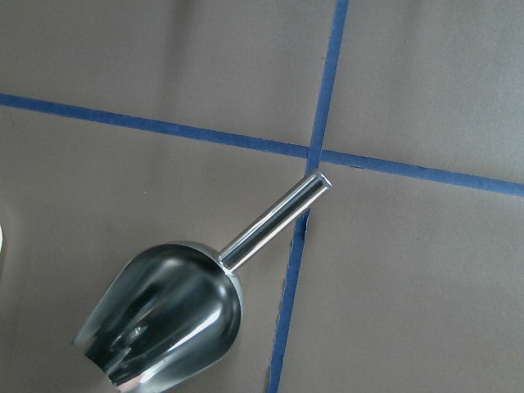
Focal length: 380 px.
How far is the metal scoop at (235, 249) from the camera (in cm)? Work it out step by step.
Actual size ≈ 22.2 cm
Endpoints: (108, 377), (309, 175)
Size in the image = √((309 - 108)² + (377 - 175)²) = 285 px
Distance from the camera = focal length · actual size / size in the image = 380 · 22.2 / 285 = 29.6 cm
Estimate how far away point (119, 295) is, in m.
0.284
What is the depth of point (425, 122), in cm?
31.4
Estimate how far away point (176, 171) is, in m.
0.319
